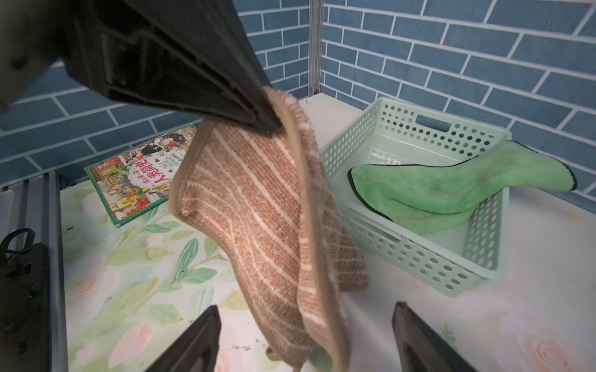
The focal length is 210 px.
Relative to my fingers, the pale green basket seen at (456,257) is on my right.
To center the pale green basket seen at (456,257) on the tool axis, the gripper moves 165 mm to the right and 70 mm down.
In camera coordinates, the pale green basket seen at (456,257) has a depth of 223 mm.
